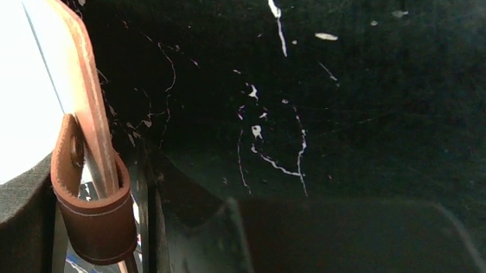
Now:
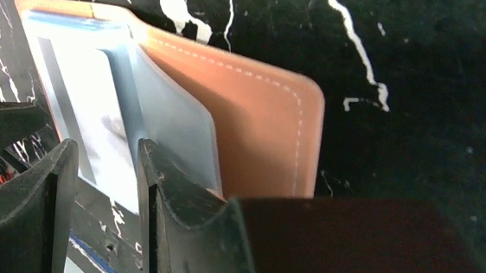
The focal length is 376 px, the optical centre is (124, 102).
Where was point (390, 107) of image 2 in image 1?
out of view
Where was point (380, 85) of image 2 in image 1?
out of view
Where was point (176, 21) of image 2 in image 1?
out of view
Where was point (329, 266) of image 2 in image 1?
on the gripper
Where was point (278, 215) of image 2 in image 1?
on the gripper
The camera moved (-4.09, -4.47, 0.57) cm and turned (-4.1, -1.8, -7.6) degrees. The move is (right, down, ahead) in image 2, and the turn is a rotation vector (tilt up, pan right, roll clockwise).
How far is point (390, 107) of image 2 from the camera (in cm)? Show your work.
Match in image 1: out of view, so can't triangulate
Estimated depth ~ 8.7 cm
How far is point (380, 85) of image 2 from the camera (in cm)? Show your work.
Match in image 1: out of view, so can't triangulate
Estimated depth ~ 8.6 cm
